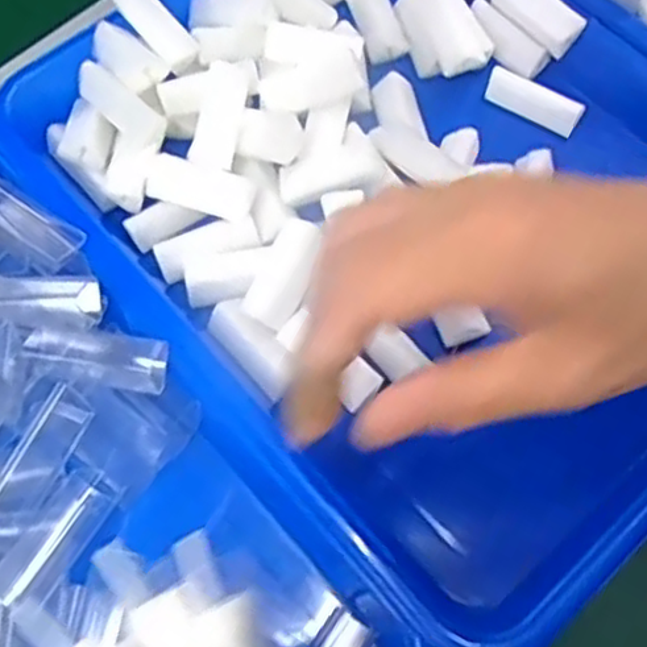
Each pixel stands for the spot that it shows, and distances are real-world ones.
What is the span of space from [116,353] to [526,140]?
0.705 ft

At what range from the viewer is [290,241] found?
1.192 feet

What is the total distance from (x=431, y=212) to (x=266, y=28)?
0.701ft

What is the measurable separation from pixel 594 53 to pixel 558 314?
0.732 ft

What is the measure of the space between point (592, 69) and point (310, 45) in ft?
0.440

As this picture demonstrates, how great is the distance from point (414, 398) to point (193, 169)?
0.587 ft

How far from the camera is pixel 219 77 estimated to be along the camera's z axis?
0.364 meters

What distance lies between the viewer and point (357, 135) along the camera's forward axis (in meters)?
0.367

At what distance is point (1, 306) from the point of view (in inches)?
13.14

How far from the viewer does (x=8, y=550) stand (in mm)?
313

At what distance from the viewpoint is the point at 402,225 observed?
21.2 centimetres

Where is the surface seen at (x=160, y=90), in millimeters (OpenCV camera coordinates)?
(-74, -106, 373)

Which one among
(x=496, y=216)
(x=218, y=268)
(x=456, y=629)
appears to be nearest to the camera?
(x=496, y=216)

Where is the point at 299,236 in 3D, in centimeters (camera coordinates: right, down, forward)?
(-1.0, -3.9, 36.4)

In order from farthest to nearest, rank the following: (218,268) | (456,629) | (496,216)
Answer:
(218,268) → (456,629) → (496,216)

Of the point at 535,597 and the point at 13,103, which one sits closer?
the point at 535,597

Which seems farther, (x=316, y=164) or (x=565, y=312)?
(x=316, y=164)

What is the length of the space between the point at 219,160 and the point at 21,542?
17.6cm

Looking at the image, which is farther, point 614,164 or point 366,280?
point 614,164

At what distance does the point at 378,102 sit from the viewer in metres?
0.391

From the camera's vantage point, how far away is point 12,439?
323 mm

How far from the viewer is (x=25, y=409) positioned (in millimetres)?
327

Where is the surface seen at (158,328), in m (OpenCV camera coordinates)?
(-0.068, 0.002, 0.341)
